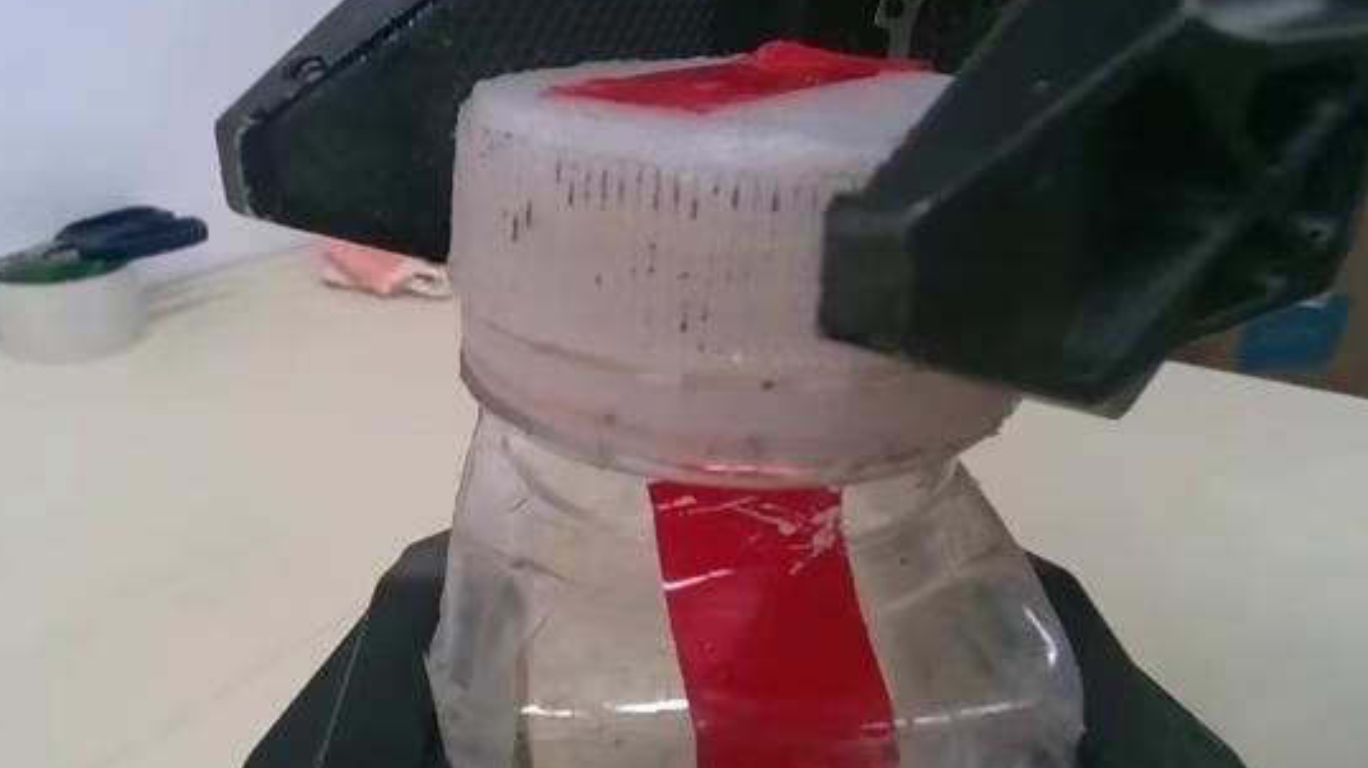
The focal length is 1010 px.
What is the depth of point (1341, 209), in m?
0.07
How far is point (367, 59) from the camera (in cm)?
6.9
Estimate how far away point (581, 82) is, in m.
0.06
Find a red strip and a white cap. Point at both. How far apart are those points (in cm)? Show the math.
Red strip: pixel (781, 672), depth ≈ 5.7 cm
White cap: pixel (634, 240), depth ≈ 5.6 cm
Difference across the image ≈ 2.6 cm
Depth difference = 5.7 − 5.6 = 0.1 cm
Total distance = √(difference across the image² + depth difference²) = √(2.6² + 0.1²) = 2.6 cm
